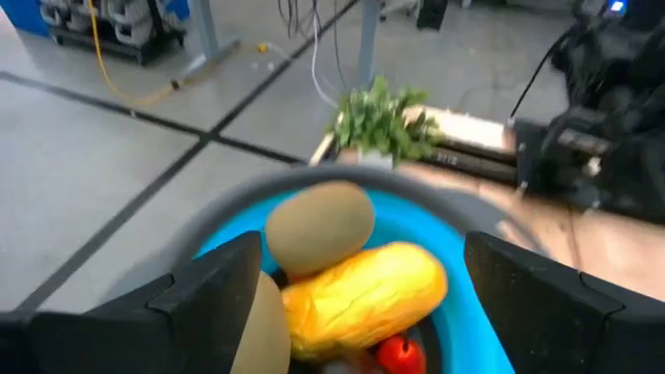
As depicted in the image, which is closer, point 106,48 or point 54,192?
point 54,192

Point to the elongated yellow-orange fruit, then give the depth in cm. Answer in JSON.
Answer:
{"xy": [363, 293], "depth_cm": 19.6}

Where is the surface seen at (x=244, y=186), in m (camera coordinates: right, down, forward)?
(-0.059, -0.003, 0.220)

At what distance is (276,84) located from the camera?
236.9 centimetres

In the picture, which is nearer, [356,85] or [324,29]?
[356,85]

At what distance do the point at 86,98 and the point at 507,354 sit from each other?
8.785ft

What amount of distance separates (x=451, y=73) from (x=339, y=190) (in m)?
2.831

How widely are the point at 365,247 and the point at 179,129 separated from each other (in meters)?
2.004

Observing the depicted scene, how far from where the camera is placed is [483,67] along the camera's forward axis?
281.6 cm

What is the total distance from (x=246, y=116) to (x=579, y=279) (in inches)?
85.00

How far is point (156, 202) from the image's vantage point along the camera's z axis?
1.585 metres

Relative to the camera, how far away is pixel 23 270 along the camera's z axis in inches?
51.54

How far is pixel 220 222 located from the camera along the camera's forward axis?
21.0 centimetres

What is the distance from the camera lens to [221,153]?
6.052 ft

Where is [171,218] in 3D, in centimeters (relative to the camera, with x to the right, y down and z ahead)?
(-74.3, 12.9, 152.4)

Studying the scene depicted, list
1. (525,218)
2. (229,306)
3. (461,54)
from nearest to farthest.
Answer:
(229,306)
(525,218)
(461,54)

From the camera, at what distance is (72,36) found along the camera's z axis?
2.412 meters

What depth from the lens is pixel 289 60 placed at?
103.02 inches
